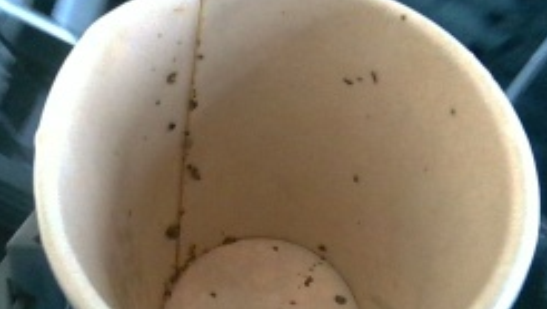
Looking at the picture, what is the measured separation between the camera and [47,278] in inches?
2.54

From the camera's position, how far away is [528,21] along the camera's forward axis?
6.840 feet

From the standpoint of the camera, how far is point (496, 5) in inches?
80.81

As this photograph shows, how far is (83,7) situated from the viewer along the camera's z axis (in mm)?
1825

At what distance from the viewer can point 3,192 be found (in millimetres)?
1228

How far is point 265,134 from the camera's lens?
101 mm

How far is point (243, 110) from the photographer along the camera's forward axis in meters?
0.097

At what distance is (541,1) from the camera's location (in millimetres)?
2061

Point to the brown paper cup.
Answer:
(281, 187)
